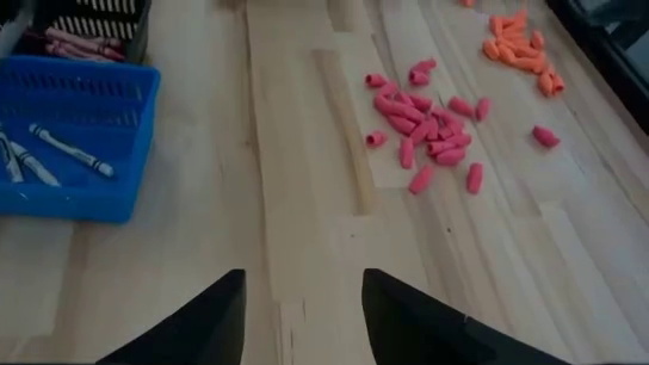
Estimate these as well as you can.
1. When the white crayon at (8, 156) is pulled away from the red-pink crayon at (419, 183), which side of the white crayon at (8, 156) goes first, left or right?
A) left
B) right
A
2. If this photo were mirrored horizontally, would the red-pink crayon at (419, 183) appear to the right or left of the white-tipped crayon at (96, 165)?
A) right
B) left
B
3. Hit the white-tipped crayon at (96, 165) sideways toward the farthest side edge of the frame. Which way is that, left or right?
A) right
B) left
A
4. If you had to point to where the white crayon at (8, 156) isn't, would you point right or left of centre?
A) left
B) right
B
